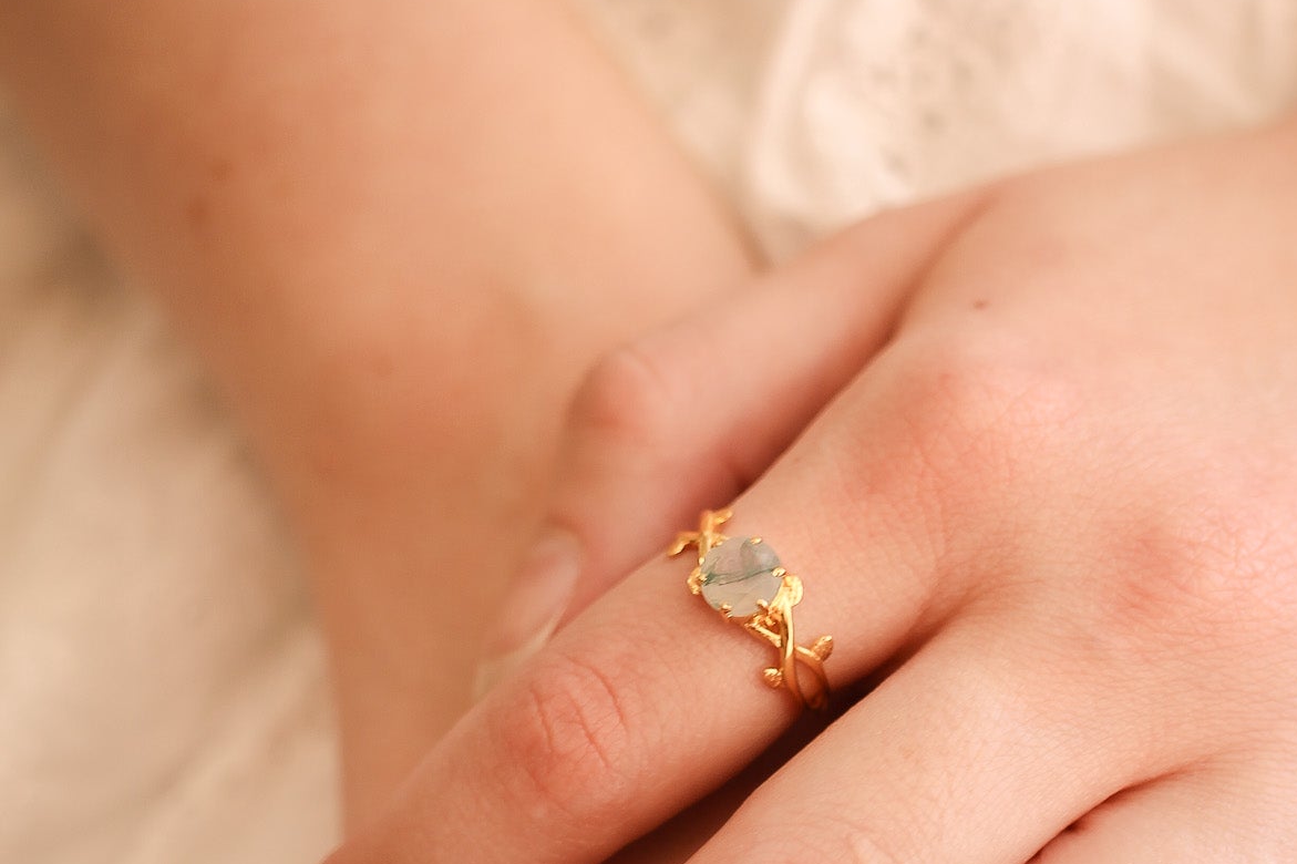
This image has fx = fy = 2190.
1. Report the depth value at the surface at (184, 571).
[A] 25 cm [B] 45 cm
[A]
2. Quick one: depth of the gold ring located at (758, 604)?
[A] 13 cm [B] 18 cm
[B]
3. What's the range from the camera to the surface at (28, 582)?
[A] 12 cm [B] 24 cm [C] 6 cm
[B]
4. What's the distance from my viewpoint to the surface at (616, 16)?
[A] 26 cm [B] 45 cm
[A]
